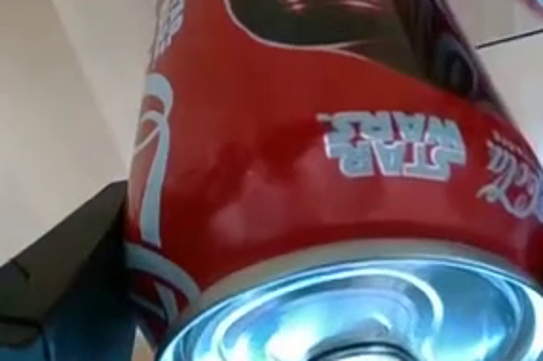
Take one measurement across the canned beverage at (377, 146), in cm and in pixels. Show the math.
Actual span ≈ 5.5 cm
Opposite edges: (131, 166), (521, 135)
Span in pixels = √((521 - 131)² + (166 - 135)²) = 391 px
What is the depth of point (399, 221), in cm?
7.1
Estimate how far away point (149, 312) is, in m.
0.081
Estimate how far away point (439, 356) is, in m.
0.086
